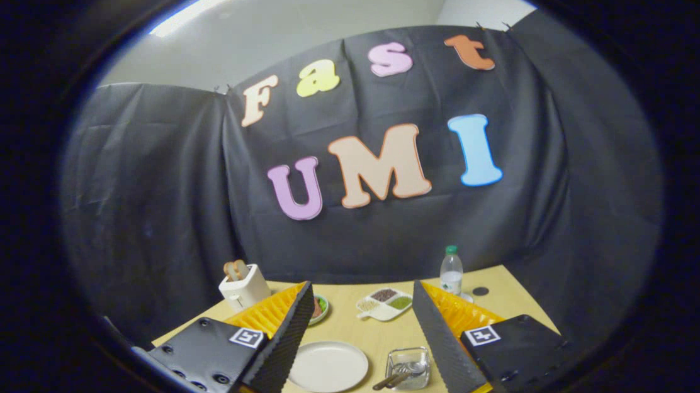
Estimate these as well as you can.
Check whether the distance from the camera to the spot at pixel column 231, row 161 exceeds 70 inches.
no
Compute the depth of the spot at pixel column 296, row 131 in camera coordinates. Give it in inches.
34.1 inches
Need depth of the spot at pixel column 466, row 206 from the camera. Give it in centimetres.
66.4 centimetres
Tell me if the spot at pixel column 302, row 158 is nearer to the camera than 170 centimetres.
yes
